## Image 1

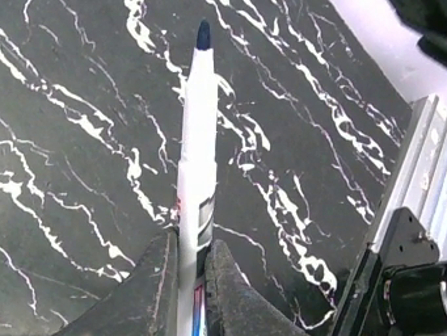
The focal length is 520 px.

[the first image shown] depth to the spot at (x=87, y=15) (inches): 13.6
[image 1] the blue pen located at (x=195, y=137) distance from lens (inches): 5.0
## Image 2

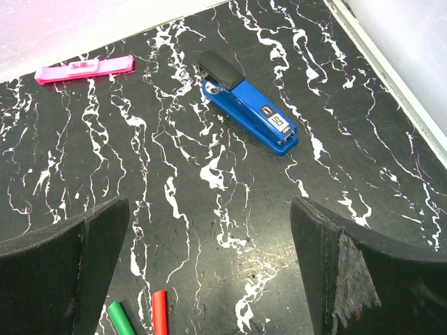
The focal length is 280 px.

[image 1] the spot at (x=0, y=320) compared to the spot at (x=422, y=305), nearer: spot at (x=0, y=320)
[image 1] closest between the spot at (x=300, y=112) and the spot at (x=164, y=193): spot at (x=164, y=193)
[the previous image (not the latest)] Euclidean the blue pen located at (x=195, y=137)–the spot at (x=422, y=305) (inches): 13.7
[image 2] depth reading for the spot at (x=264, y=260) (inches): 10.8
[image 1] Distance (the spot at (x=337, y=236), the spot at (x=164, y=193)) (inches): 6.9
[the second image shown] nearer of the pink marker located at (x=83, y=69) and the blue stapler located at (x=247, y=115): blue stapler
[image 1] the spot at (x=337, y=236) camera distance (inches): 17.4
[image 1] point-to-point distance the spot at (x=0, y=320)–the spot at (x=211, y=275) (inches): 7.2
